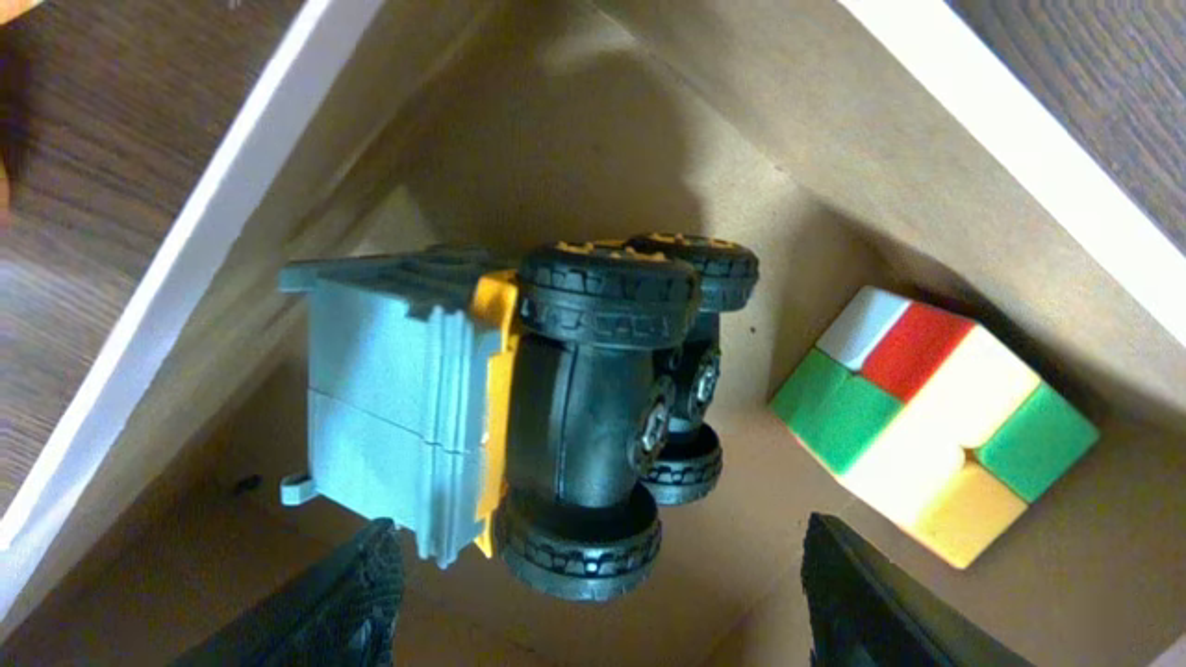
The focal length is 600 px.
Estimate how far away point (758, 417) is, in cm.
19.7
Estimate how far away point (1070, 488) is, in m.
0.149
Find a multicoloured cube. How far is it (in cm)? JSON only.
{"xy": [927, 417], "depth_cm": 14.4}
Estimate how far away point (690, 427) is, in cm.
14.8
